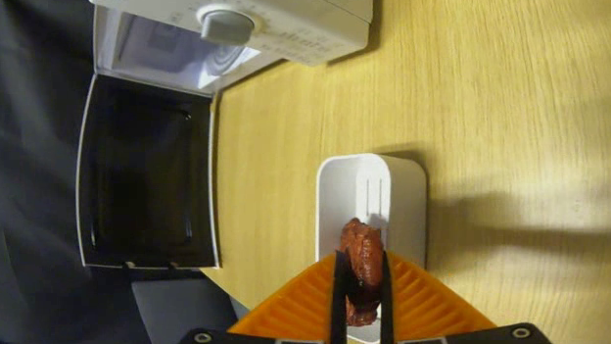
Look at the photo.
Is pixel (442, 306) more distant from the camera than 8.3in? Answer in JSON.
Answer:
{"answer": false}
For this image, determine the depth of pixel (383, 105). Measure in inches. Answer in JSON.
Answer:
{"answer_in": 10.4}
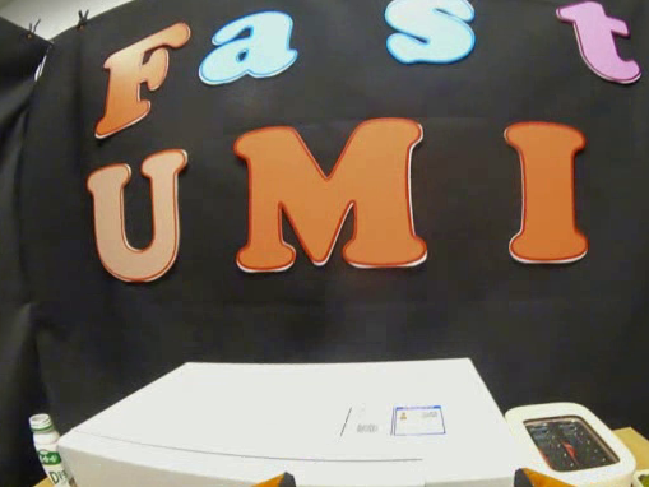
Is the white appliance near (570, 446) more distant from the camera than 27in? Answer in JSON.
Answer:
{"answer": false}
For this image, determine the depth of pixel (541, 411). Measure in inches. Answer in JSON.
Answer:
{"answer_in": 16.3}
